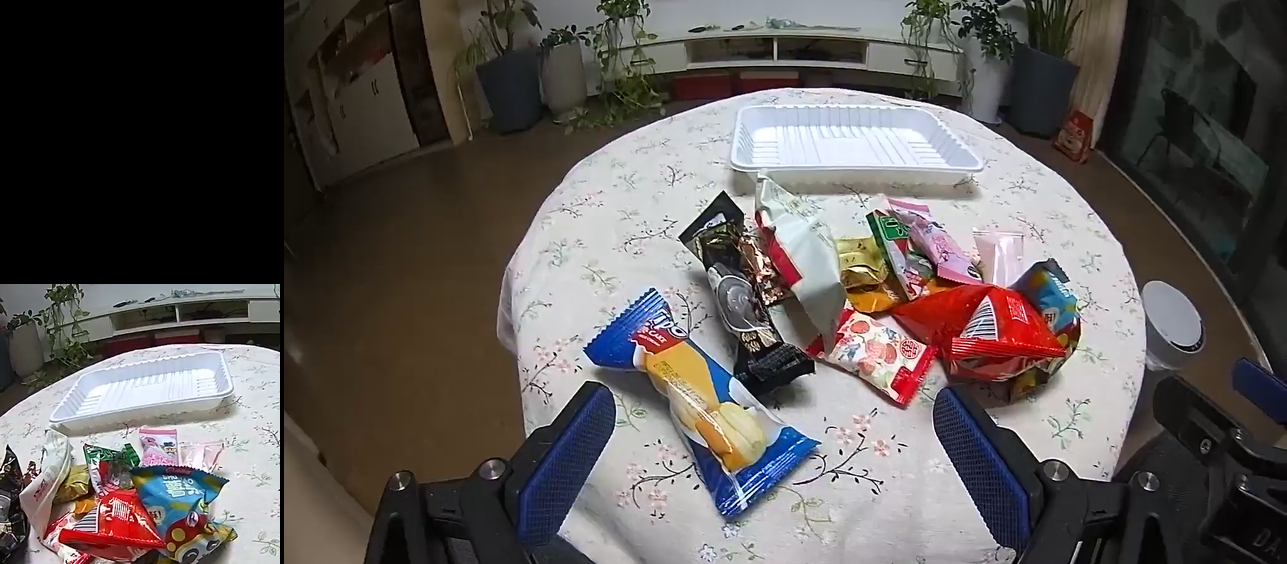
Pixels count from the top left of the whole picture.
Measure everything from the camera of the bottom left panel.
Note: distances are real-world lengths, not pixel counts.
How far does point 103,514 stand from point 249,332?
7.597ft

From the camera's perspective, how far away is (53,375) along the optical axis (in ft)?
8.050

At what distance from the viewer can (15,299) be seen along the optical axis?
2.412 m

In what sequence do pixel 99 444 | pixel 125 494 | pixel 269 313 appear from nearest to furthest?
pixel 125 494
pixel 99 444
pixel 269 313

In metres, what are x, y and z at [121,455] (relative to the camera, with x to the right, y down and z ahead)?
(-0.021, 0.034, 0.335)

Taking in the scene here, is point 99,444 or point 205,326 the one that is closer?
point 99,444

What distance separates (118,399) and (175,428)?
146mm

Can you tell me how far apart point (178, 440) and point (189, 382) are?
0.553 ft

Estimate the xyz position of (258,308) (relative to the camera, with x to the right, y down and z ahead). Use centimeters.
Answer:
(76.9, -84.2, 190.7)

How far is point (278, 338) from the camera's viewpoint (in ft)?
6.887

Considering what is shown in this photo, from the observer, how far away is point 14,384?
267.4cm

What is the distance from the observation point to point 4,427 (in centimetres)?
56.4

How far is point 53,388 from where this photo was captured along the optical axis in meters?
0.675

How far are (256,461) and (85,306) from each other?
2.417 metres

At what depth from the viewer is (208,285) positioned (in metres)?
2.183

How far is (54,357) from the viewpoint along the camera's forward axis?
247.8 cm

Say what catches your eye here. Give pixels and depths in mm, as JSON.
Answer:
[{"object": "blue-and-yellow bag", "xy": [188, 511], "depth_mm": 204}]
